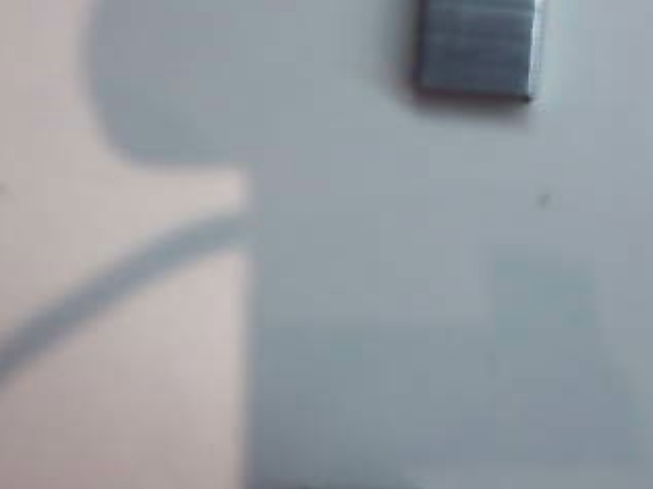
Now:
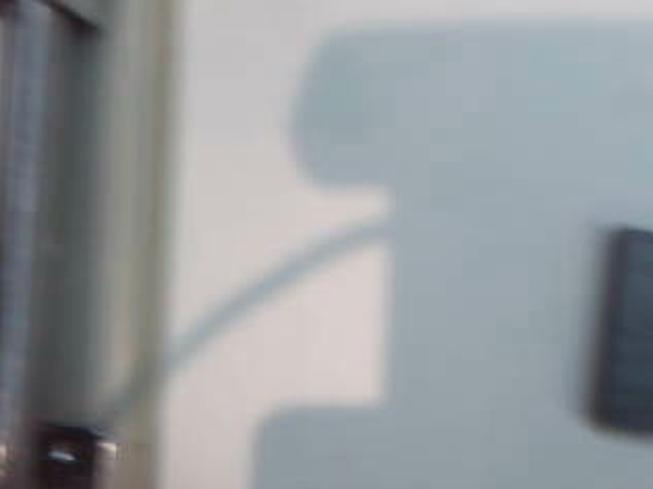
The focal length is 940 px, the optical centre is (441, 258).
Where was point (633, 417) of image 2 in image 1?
[454, 78]
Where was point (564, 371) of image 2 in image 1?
[342, 20]
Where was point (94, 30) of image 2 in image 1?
out of view
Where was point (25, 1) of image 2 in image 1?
out of view
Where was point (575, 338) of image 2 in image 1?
out of view
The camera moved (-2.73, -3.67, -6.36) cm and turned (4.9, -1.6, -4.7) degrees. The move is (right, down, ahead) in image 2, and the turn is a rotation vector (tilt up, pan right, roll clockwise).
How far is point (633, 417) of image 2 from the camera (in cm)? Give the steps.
In image 1: (454, 78)
Lens distortion: small
With the camera's turn undone = (454, 78) rotated by (-4.9, 1.6, 4.7) degrees = (491, 163)
Parallax in y = 163 − 417 = -254 px
Pixels from centre = 163 − 258 = -95 px
Depth = (focal length × move down − pixels from centre × move ahead) ÷ parallax = (940 × (-3.67) − (-95) × (-6.36)) ÷ (-254) = (-3449.8 − 604.2) ÷ (-254) = -4054 ÷ (-254) = 16.0 cm
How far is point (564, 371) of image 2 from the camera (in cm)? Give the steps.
In image 1: (342, 20)
Lens distortion: small
With the camera's turn undone = (342, 20) rotated by (-4.9, 1.6, 4.7) degrees = (386, 98)
Parallax in y = 98 − 371 = -273 px
Pixels from centre = 98 − 258 = -160 px
Depth = (focal length × move down − pixels from centre × move ahead) ÷ parallax = (940 × (-3.67) − (-160) × (-6.36)) ÷ (-273) = (-3449.8 − 1017.6) ÷ (-273) = -4467.4 ÷ (-273) = 16.4 cm
